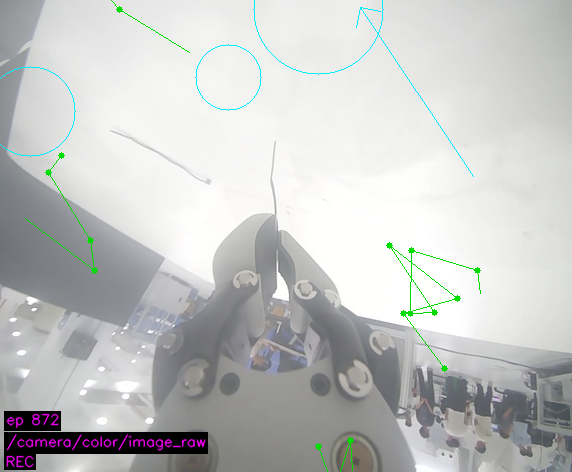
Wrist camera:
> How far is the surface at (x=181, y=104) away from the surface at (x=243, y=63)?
5.9 centimeters
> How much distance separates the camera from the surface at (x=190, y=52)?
10.9 centimeters
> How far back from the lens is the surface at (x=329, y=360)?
6.5 centimeters
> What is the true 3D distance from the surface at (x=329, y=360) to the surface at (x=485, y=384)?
623.2 centimeters
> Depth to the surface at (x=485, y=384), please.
379.5 centimeters
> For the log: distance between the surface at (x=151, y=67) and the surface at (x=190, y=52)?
3.3 centimeters
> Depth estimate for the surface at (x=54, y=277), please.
59.5 centimeters
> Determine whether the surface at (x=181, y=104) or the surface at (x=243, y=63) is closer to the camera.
the surface at (x=243, y=63)
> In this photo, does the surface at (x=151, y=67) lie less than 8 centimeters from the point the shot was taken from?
no
